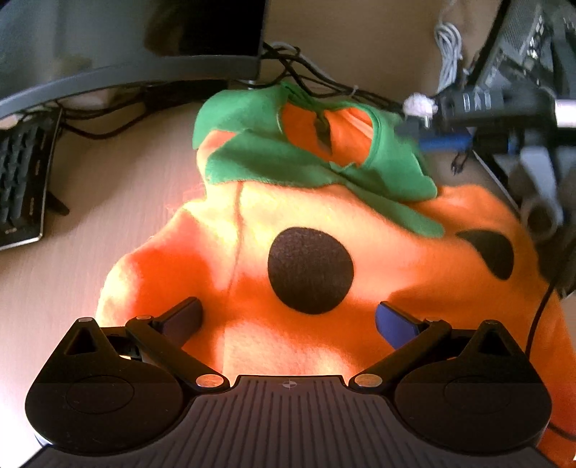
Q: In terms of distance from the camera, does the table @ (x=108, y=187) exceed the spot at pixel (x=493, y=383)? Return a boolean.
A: True
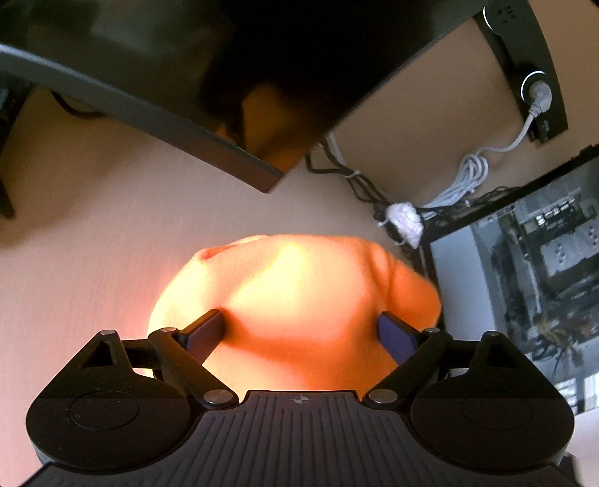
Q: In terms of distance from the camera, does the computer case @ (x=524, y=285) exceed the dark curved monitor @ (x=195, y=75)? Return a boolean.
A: True
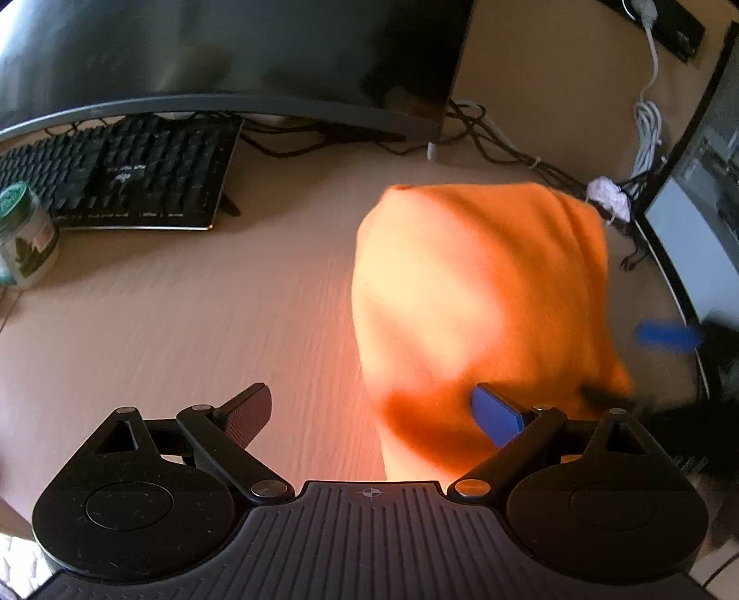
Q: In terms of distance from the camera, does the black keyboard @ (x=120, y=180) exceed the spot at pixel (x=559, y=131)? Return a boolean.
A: False
